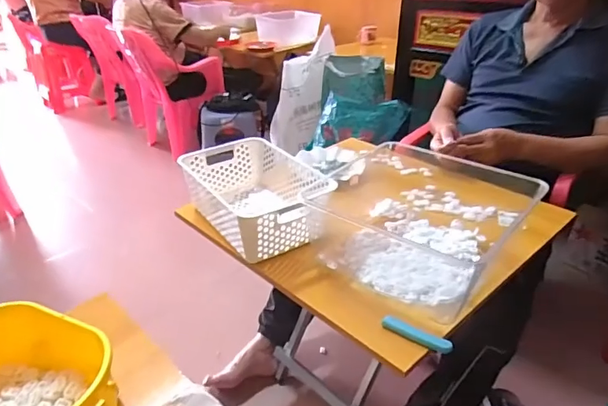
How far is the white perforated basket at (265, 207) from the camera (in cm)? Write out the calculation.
Edges: (179, 156), (315, 237)
Physical span ≈ 32.5 cm
Span in pixels = sqrt((315 - 179)^2 + (237 - 156)^2) = 158 px
Focal length ≈ 440 px
Distance from the camera = focal length * physical span / span in pixels = 440 * 32.5 / 158 = 90.5 cm
